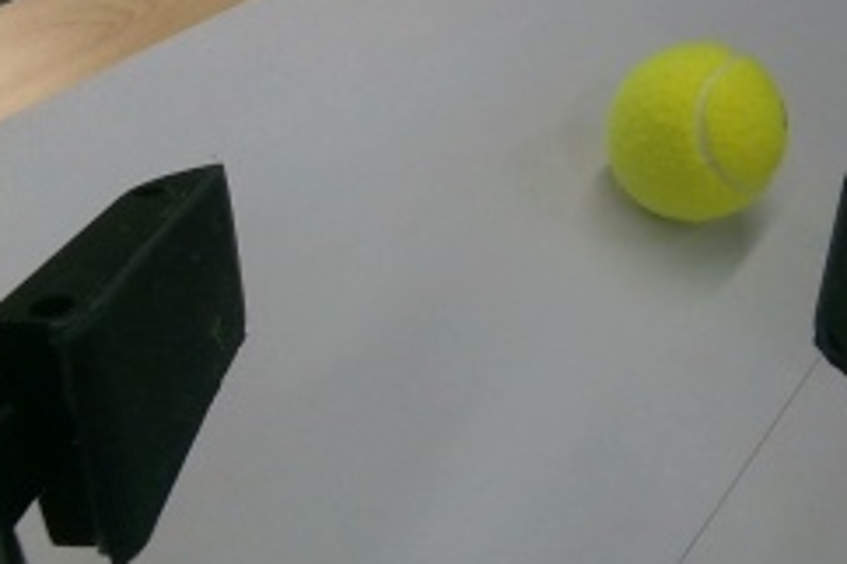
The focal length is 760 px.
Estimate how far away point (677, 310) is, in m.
0.282
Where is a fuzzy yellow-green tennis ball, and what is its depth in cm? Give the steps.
Position in the image: (698, 120)
Endpoints: (610, 131), (785, 131)
Span in the image = 785 − 610 = 175 px
Actual span ≈ 6.2 cm
Depth = focal length × actual span / span in the image = 760 × 6.2 / 175 = 26.9 cm
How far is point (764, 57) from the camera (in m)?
0.382
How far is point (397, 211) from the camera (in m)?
0.295
